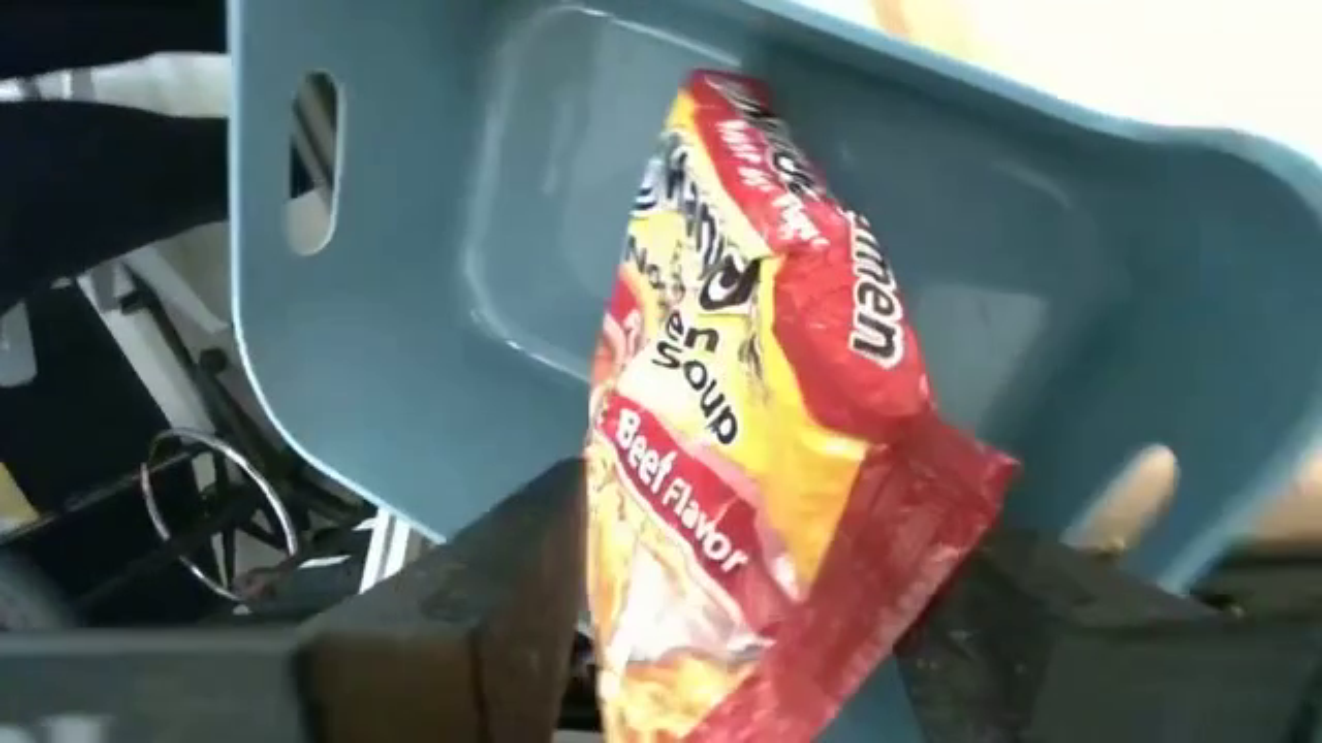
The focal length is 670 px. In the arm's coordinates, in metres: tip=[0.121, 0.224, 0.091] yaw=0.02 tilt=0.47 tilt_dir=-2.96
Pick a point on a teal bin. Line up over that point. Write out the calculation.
Teal bin: pixel (1104, 240)
Spot straight below the gripper: (729, 487)
Gap right in the image ≈ 0.055 m
Gap up in the image ≈ 0.025 m
Image right, in the arm's axes = (cos(yaw), sin(yaw)) = (cos(0.02), sin(0.02)) = (1.000, 0.020)
Image up, in the arm's axes = (-sin(yaw), cos(yaw)) = (-0.020, 1.000)
Move = gap right · image right + gap up · image up = 0.055 · (1.000, 0.020) + 0.025 · (-0.020, 1.000) = (0.054, 0.026) m
New position = tip + move = (0.121, 0.224) + (0.054, 0.026) = (0.175, 0.250) m
Length of the move = √(0.054² + 0.026²) = 0.060 m
Lined up already (within 0.02 m)? 0.060 ≥ 0.02, so no
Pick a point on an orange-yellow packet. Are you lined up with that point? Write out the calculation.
Orange-yellow packet: pixel (796, 502)
Spot straight below the gripper: (729, 487)
Gap right in the image ≈ 0.016 m
Gap up in the image ≈ 0.016 m (measured in the arm's xy plane; from this camera angle, the point appears below the landing spot)
Image right, in the arm's axes = (cos(yaw), sin(yaw)) = (cos(0.02), sin(0.02)) = (1.000, 0.020)
Image up, in the arm's axes = (-sin(yaw), cos(yaw)) = (-0.020, 1.000)
Move = gap right · image right + gap up · image up = 0.016 · (1.000, 0.020) + 0.016 · (-0.020, 1.000) = (0.016, 0.016) m
New position = tip + move = (0.121, 0.224) + (0.016, 0.016) = (0.137, 0.240) m
Length of the move = √(0.016² + 0.016²) = 0.023 m
Lined up (within 0.02 m)? 0.023 ≥ 0.02, so no
